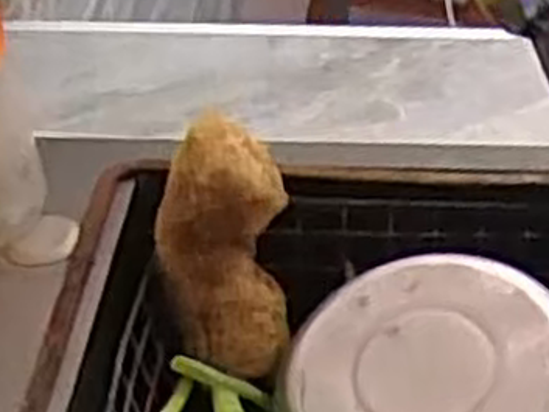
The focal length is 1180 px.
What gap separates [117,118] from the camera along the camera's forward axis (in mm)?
658

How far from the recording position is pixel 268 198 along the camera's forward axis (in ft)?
1.868

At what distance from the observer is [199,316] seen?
0.577m

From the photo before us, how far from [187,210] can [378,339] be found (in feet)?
0.379

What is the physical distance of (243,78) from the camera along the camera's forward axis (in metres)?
0.696

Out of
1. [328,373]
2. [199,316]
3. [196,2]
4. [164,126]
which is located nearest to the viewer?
[328,373]

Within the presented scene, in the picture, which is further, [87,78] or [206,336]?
[87,78]

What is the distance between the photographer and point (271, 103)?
2.197 feet

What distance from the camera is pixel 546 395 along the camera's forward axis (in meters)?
0.472

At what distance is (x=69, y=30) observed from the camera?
0.739m

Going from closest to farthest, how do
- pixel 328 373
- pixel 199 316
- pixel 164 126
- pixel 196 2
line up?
pixel 328 373, pixel 199 316, pixel 164 126, pixel 196 2

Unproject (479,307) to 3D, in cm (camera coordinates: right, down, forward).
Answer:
(9.0, 4.4, 51.0)

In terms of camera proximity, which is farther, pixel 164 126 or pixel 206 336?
pixel 164 126

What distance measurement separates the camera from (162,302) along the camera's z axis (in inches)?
22.87

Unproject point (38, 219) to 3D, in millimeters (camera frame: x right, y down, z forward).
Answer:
(-113, 7, 580)

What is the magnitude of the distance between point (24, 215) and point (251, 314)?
119 mm

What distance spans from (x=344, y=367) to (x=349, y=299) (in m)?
0.036

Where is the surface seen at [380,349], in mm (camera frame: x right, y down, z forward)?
(46, 62, 508)

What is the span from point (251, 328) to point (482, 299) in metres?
0.130

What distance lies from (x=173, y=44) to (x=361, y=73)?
12.0 cm

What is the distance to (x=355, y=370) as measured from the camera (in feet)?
1.651

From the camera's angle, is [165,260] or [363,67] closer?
[165,260]

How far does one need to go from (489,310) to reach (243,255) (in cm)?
14.2
